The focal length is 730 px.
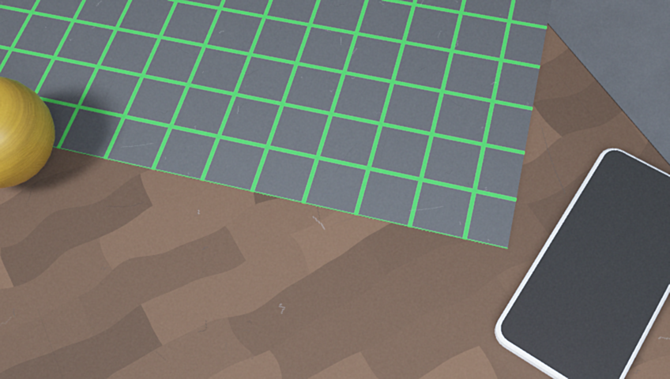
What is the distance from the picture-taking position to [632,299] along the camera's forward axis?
1.345 feet

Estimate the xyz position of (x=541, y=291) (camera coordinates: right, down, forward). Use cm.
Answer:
(11.8, 5.8, 41.5)

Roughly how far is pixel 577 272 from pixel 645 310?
4.2 centimetres

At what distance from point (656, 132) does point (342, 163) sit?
1.042 m

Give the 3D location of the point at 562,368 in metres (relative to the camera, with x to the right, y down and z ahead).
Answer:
(0.124, 0.098, 0.395)

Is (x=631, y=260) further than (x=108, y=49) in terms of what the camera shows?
No

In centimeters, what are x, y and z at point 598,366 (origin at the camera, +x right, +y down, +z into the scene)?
(14.3, 9.7, 39.5)

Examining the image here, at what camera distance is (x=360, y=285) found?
1.412ft

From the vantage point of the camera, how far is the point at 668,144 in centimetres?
131.4

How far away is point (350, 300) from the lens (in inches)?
16.80

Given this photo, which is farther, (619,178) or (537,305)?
(619,178)

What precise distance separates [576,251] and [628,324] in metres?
0.049

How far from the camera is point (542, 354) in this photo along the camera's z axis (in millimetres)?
399

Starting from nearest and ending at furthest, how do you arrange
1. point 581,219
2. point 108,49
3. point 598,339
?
point 598,339 < point 581,219 < point 108,49

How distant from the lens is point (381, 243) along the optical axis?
44.1 centimetres

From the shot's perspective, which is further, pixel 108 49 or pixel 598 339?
pixel 108 49

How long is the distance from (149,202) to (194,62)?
0.109 metres

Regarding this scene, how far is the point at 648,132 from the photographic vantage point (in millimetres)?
1326

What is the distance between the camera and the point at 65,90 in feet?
1.645

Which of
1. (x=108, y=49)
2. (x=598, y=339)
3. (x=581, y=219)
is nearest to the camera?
(x=598, y=339)

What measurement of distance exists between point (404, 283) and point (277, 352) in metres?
0.084

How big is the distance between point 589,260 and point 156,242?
260 mm

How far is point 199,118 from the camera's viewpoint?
48.6 cm
